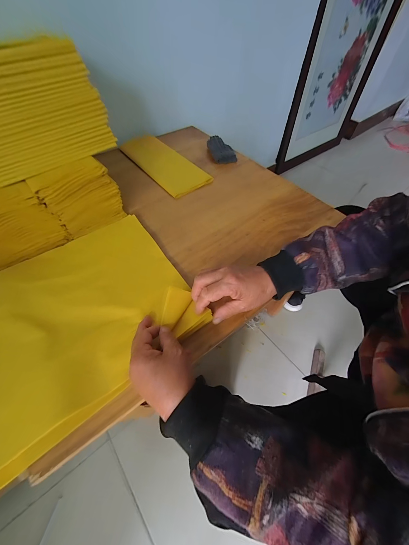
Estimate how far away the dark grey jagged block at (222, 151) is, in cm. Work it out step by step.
Edge pixels: (209, 137), (235, 162)
Physical span ~ 10.6 cm
Span in pixels = sqrt((235 - 209)**2 + (162 - 137)**2) = 36 px
Focal length ~ 200 px
Depth = focal length * physical span / span in pixels = 200 * 10.6 / 36 = 58.9 cm
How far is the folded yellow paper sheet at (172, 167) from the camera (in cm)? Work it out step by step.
Edge pixels: (127, 141), (196, 189)
Physical span ~ 24.1 cm
Span in pixels = sqrt((196 - 127)**2 + (189 - 141)**2) = 84 px
Depth = focal length * physical span / span in pixels = 200 * 24.1 / 84 = 57.4 cm
